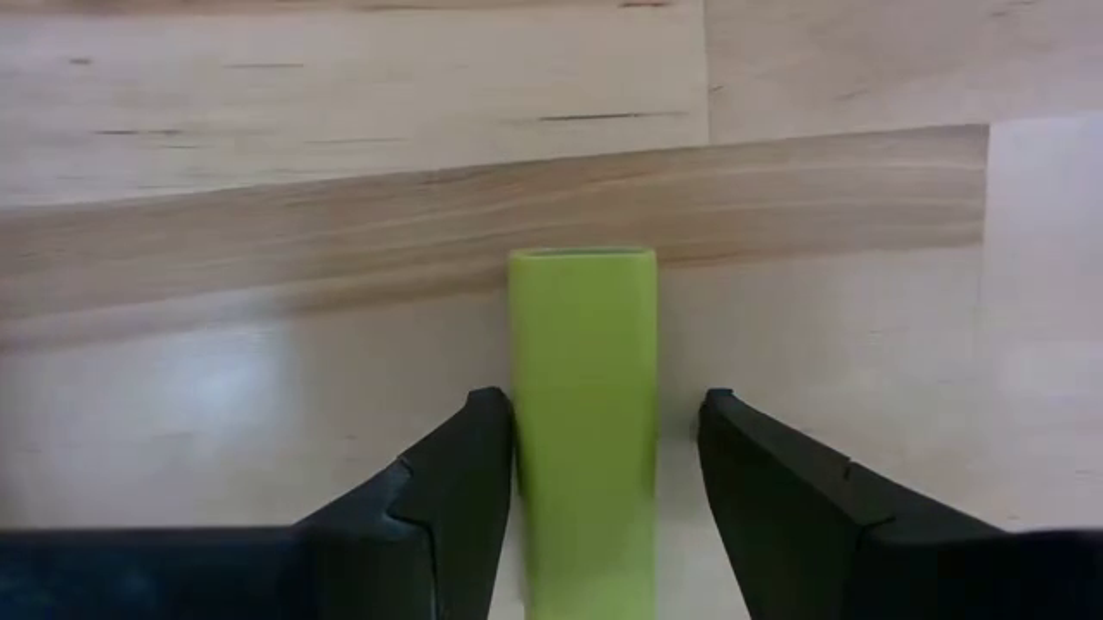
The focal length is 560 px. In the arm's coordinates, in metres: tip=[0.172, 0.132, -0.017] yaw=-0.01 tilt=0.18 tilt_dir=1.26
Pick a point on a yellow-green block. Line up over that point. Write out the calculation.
Yellow-green block: at (585, 433)
Spot straight below the gripper: (608, 412)
Error right in the image ≈ -0.006 m
Error up in the image ≈ 0.003 m
Image right, in the arm's axes = (cos(yaw), sin(yaw)) = (cos(-0.01), sin(-0.01)) = (1.000, -0.010)
Image up, in the arm's axes = (-sin(yaw), cos(yaw)) = (0.010, 1.000)
Move = error right · image right + error up · image up = -0.006 · (1.000, -0.010) + 0.003 · (0.010, 1.000) = (-0.006, 0.003) m
Target = tip + move = (0.172, 0.132) + (-0.006, 0.003) = (0.166, 0.135) m
Length of the move = √((-0.006)² + 0.003²) = 0.007 m
Lined up already (within 0.02 m)? 0.007 < 0.02, so yes
